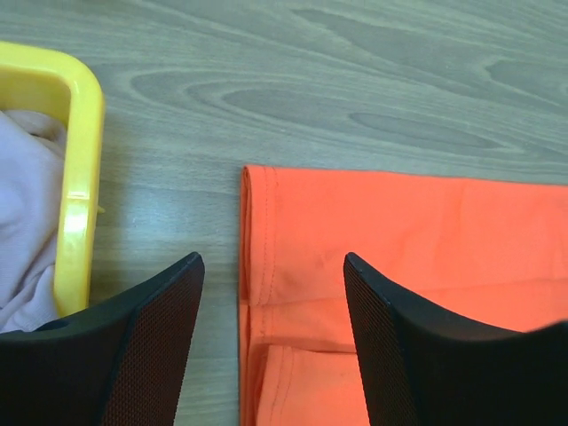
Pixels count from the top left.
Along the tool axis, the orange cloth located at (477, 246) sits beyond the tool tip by 86 mm.
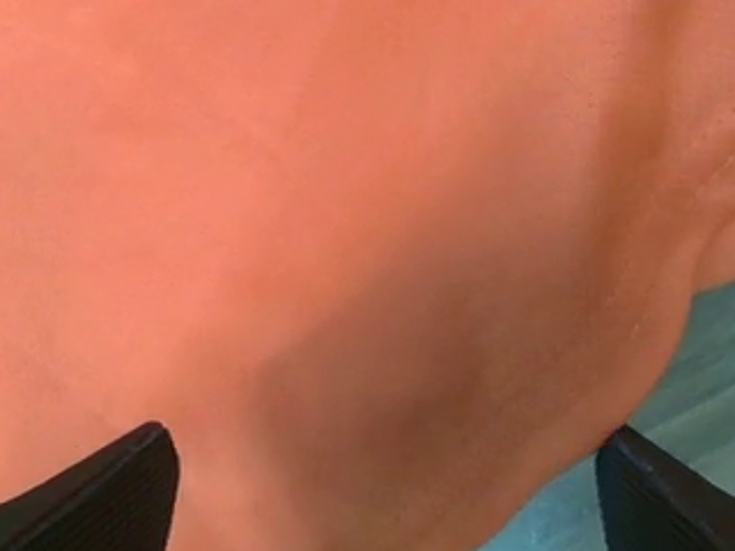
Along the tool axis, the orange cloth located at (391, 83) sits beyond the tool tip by 60 mm.
